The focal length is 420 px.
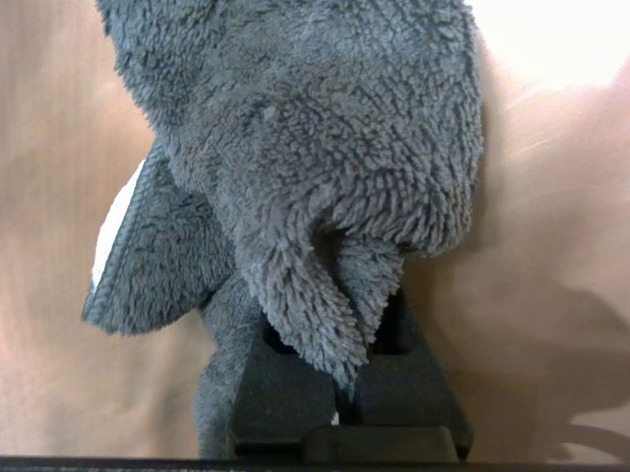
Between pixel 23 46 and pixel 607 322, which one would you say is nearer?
pixel 607 322

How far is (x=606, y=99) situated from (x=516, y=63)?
2.1cm

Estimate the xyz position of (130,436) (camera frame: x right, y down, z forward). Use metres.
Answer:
(-0.092, 0.101, 0.206)

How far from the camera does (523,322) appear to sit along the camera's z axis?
4.59 inches

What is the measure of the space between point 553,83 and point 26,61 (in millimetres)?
190

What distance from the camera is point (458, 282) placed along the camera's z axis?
0.400 ft

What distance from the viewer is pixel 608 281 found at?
0.106 m

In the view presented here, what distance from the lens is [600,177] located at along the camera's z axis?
101 millimetres

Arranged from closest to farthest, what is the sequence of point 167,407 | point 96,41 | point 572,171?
point 572,171 < point 96,41 < point 167,407

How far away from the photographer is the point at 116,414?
20.6cm

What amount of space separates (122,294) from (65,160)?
9.2 centimetres

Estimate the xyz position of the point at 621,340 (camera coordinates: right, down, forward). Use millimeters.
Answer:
(75, 26, 108)

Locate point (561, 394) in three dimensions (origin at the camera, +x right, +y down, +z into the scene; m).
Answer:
(0.067, 0.043, 0.118)

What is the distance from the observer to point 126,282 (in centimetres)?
11.6

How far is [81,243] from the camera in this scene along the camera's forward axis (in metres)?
0.182

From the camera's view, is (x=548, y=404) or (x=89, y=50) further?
(x=89, y=50)

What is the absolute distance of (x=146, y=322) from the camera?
12.0 cm

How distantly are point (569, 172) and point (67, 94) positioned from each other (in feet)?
0.578

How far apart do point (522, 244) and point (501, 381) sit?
42 mm

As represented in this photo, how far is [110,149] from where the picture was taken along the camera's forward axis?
16.5cm

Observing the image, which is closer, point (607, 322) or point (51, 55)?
point (607, 322)

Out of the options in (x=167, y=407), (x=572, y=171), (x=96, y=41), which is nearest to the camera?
(x=572, y=171)

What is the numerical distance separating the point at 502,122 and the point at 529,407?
0.079 metres
